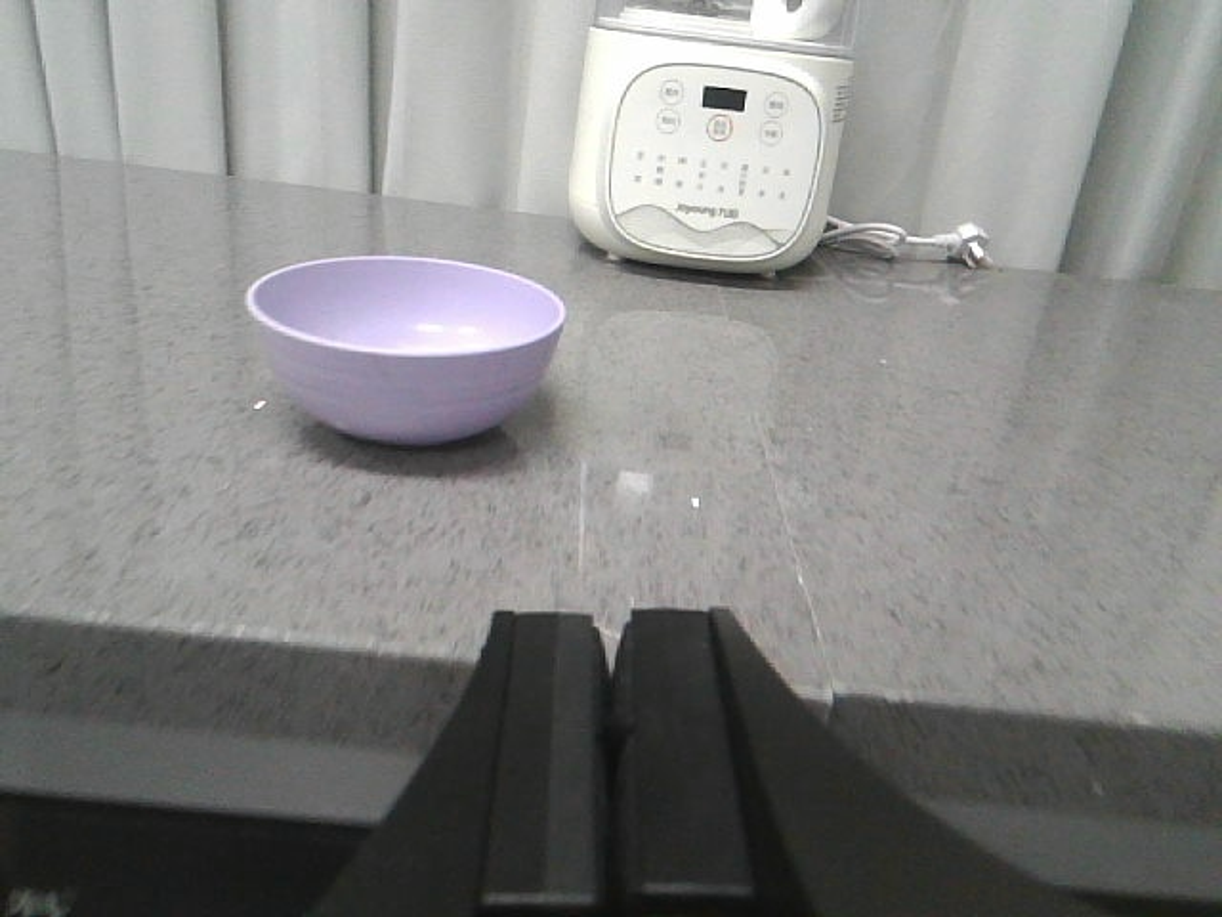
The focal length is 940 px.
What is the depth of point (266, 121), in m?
0.87
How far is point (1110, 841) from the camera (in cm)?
32.5
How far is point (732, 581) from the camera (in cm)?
34.5
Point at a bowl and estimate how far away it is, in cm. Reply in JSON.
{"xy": [367, 377], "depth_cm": 36.2}
